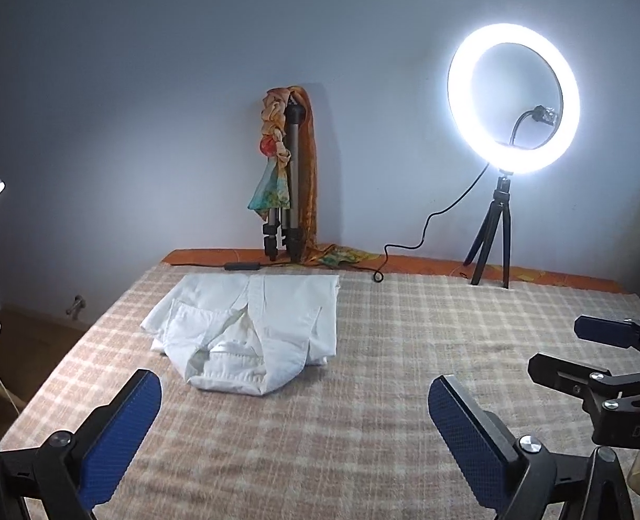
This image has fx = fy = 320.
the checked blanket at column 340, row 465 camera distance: 272 mm
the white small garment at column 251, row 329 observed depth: 409 mm
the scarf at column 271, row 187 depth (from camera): 560 mm
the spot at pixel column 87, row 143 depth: 618 mm
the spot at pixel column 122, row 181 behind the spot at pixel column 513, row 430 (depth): 370 mm
